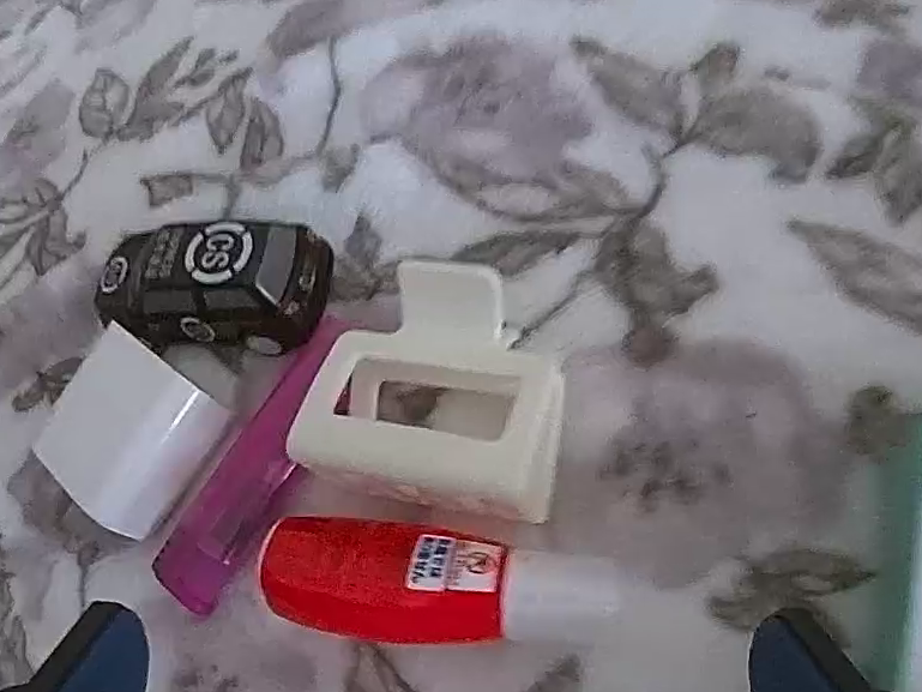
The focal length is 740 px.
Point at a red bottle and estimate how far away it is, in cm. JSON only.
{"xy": [359, 578], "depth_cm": 14.5}
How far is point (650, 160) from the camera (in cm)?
18.8
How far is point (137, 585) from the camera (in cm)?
17.9
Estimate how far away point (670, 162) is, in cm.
18.6
